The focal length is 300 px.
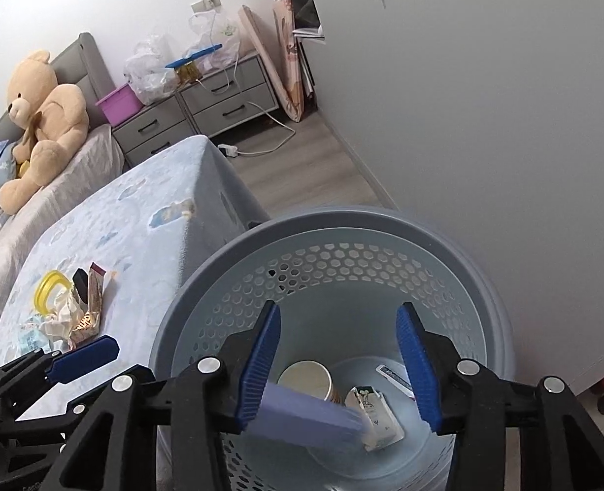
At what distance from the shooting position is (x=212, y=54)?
130.2cm

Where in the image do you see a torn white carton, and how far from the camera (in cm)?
(378, 415), 32.6 cm

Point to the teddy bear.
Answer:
(41, 124)

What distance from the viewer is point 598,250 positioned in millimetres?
169

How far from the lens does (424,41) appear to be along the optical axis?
0.32 metres

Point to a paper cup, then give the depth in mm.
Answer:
(307,381), 351 mm

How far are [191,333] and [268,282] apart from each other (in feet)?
0.31

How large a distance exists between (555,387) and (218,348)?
27.5 cm

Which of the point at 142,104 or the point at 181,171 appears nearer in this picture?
the point at 181,171

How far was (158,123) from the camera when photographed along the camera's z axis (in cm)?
144.3

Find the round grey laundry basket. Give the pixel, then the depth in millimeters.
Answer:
(339, 258), 297 millimeters

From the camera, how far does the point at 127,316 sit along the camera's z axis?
0.956 ft

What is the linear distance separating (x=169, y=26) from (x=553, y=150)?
2026mm

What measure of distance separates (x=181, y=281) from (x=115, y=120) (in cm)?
158.6

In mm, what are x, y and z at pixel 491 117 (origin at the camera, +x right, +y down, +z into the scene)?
(207, -143, 265)

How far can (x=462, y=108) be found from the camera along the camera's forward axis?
31.4cm

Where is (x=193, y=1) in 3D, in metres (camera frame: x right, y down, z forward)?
(-0.720, -1.445, 1.305)

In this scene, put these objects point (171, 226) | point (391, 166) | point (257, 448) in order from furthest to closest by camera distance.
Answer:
1. point (391, 166)
2. point (171, 226)
3. point (257, 448)

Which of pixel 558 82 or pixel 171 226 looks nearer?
pixel 558 82

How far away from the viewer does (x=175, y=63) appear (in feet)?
4.27

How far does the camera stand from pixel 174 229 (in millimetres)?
374
